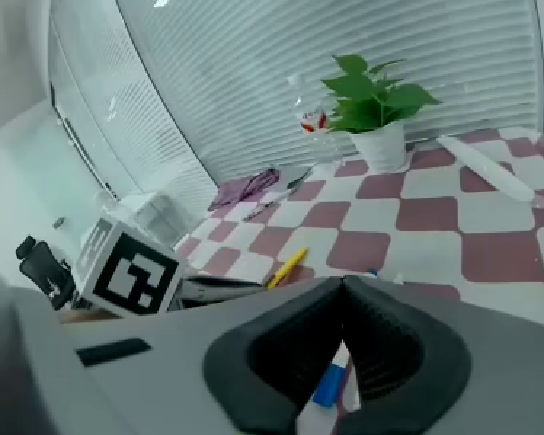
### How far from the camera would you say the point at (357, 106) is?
Somewhere near 307 millimetres.

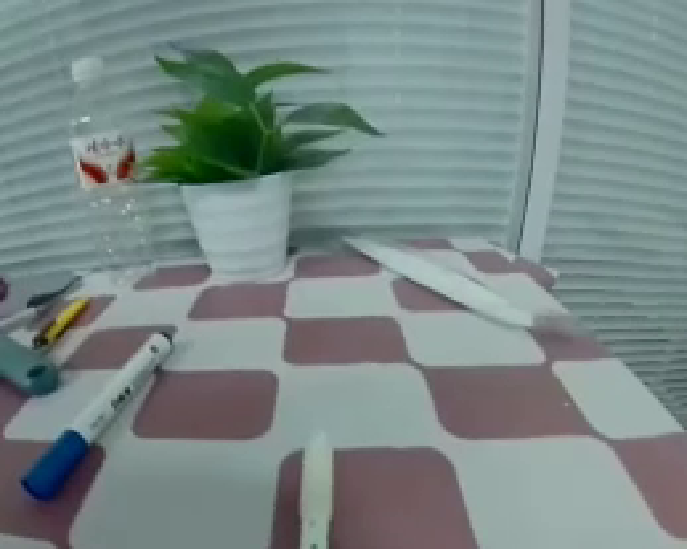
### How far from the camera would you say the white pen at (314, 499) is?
Somewhere near 146 millimetres.

